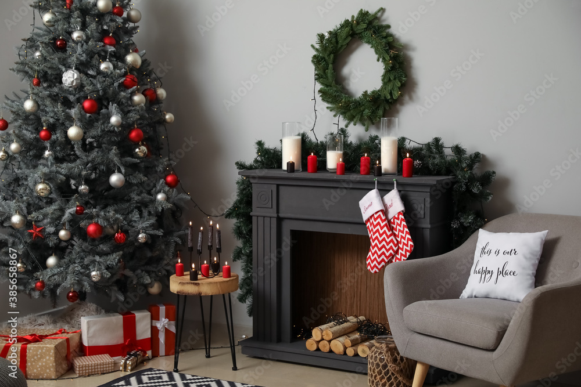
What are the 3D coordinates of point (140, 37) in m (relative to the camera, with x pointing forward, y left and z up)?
(4.15, 1.05, 1.10)

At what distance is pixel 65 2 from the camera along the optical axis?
135 inches

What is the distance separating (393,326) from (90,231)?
1.71 meters

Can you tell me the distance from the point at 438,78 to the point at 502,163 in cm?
60

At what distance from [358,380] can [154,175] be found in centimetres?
173

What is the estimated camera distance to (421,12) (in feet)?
11.0

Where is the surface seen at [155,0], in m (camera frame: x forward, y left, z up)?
(4.11, 0.94, 1.34)

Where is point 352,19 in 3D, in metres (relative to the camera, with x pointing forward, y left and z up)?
(3.47, -0.36, 1.02)

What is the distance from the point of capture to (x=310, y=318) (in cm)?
374

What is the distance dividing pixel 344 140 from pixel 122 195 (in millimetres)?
1361

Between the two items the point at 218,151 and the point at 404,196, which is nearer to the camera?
the point at 404,196

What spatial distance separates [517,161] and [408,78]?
30.3 inches

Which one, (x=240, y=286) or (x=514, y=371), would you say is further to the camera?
(x=240, y=286)

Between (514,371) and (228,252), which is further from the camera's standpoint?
(228,252)

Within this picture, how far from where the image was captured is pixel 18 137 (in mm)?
3338

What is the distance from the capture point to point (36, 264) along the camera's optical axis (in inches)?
134

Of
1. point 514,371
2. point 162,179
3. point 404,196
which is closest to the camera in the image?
point 514,371

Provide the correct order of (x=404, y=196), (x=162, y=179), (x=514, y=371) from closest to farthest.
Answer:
(x=514, y=371) < (x=404, y=196) < (x=162, y=179)

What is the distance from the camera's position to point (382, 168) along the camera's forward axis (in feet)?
10.5

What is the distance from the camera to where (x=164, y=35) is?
412cm

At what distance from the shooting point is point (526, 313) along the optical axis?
2.31m

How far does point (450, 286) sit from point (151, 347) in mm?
1779

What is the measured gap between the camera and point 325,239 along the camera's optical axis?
3701 mm
